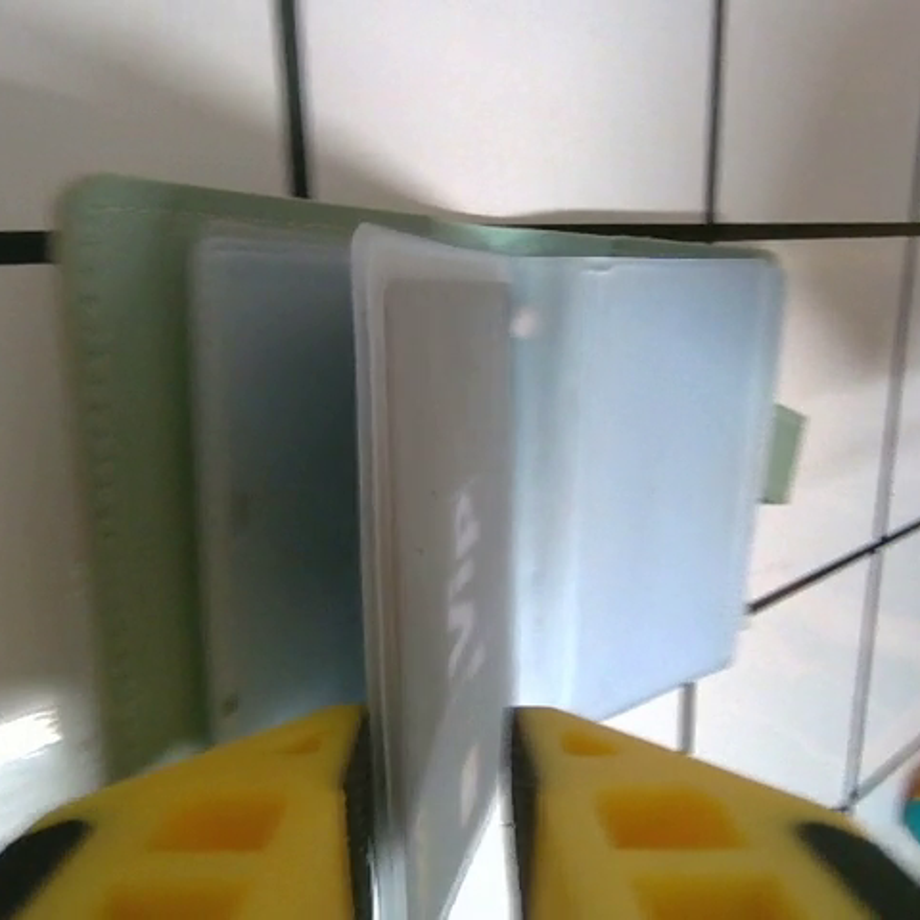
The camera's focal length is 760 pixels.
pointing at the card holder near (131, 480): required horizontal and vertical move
The planar move that aligns the end effector with the card holder near (131, 480) is 0.042 metres to the left and 0.025 metres up.
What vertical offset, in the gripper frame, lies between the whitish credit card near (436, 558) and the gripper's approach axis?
The vertical component of the whitish credit card near (436, 558)'s offset from the gripper axis, in the wrist image, is 0.019 metres up.
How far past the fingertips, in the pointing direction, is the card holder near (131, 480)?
Counting only the direction the gripper points, the card holder near (131, 480) is ahead of the jaw tips by 0.021 metres.
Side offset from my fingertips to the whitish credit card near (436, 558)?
In the left-right direction, the whitish credit card near (436, 558) is displaced from the claw by 0.001 metres to the left.
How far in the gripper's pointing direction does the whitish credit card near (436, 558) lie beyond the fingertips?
Counting only the direction the gripper points, the whitish credit card near (436, 558) is ahead of the jaw tips by 0.012 metres.
